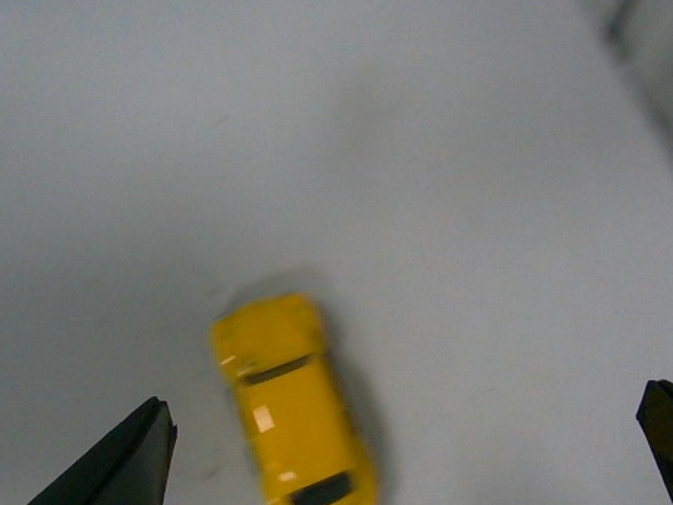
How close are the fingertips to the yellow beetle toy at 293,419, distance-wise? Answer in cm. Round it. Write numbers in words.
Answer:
Fifteen centimetres
